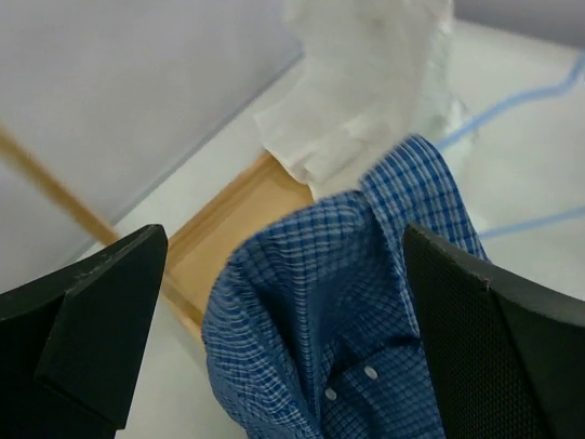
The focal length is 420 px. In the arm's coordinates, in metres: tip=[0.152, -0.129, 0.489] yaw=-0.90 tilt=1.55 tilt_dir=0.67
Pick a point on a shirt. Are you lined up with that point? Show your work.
Shirt: at (284, 324)
Going straight down, the gripper lands at: (394, 433)
Offset right in the image ≈ -0.035 m
Offset up in the image ≈ 0.015 m
Image right, in the arm's axes = (cos(yaw), sin(yaw)) = (cos(-0.90), sin(-0.90)) = (0.622, -0.783)
Image up, in the arm's axes = (-sin(yaw), cos(yaw)) = (0.783, 0.622)
Move = offset right * image right + offset up * image up = -0.035 * (0.622, -0.783) + 0.015 * (0.783, 0.622) = (-0.010, 0.037) m
Goal = tip + move = (0.152, -0.129) + (-0.010, 0.037) = (0.142, -0.092) m
Distance to move = sqrt((-0.010)^2 + 0.037^2) = 0.038 m
Lined up (within 0.02 m)? 0.038 >= 0.02, so no
